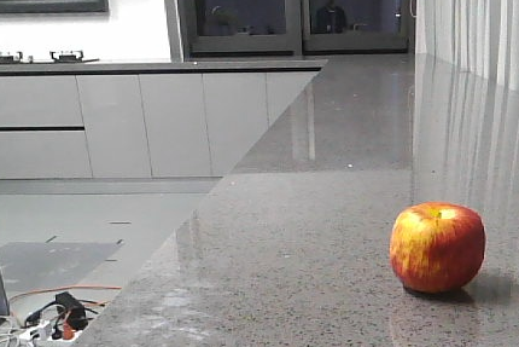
**how far away is the apple seen at (437, 237) from the camera in this shot
(in millimeters)**
about 428 mm

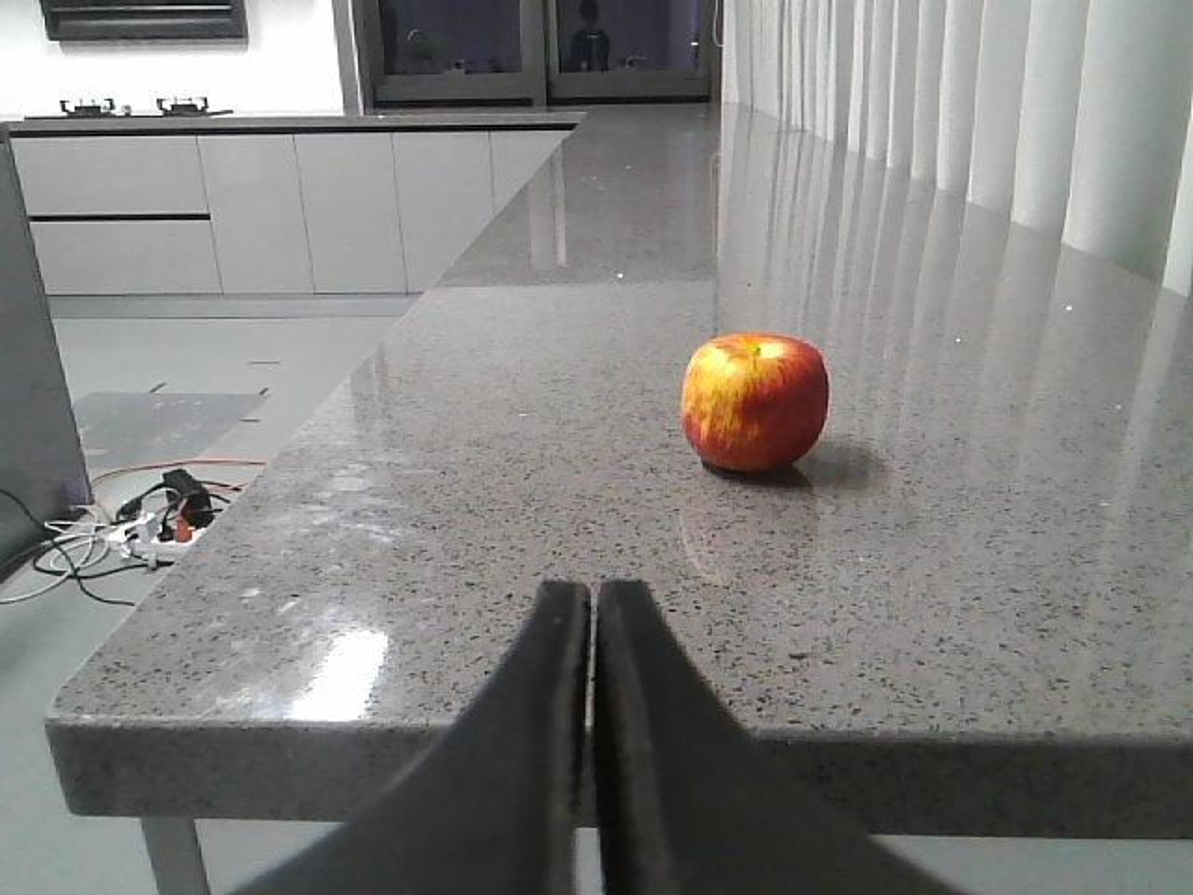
**how far away is the apple seen at (755, 386) from the camera in this shot
(in millimeters)**
about 428 mm

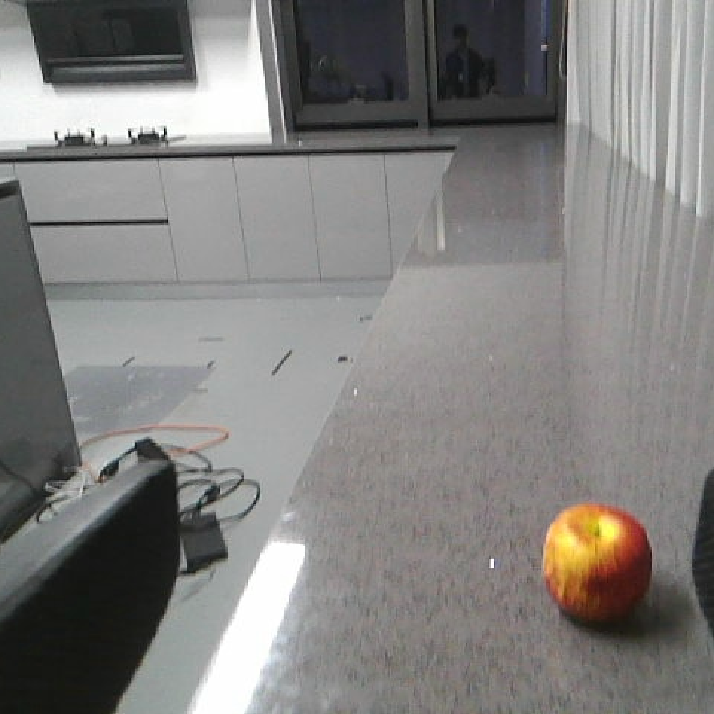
**how far away is the apple seen at (597, 557) from the camera in this shot
(in millimeters)**
about 471 mm

